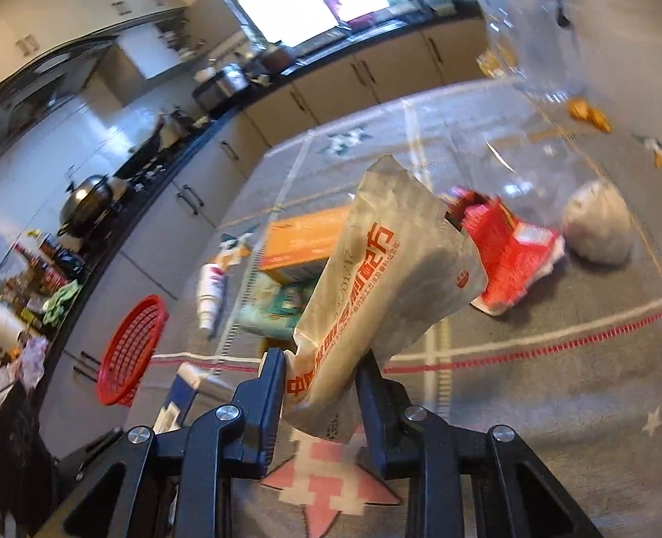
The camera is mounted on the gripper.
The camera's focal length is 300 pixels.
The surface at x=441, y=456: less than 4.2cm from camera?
Nope.
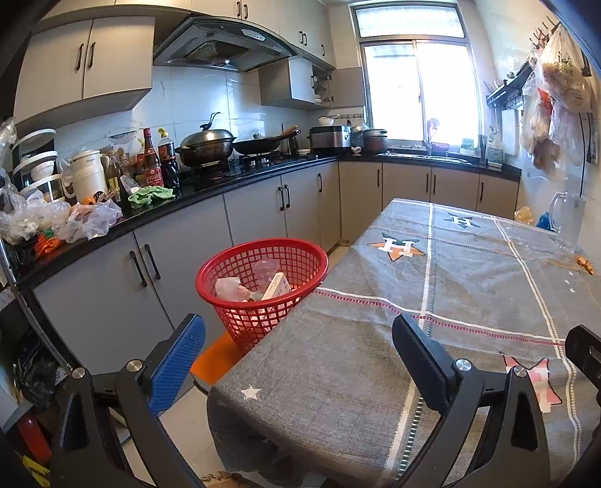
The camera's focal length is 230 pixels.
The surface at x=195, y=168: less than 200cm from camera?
Yep.
